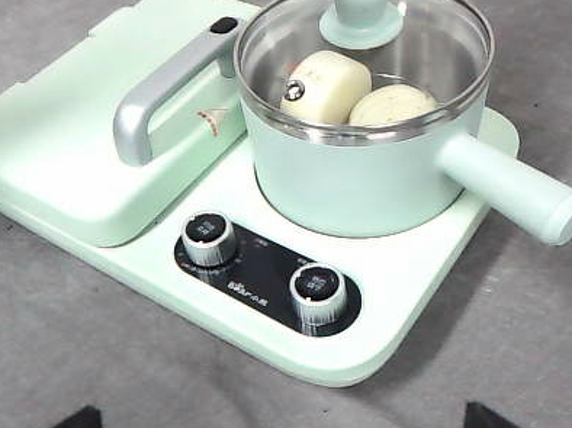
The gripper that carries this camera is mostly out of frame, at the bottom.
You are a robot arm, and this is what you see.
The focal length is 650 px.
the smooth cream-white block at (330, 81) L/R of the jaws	right
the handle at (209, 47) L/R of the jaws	left
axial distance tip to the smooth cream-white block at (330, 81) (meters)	0.30
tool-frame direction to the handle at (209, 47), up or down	up
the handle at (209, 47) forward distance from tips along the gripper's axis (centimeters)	37
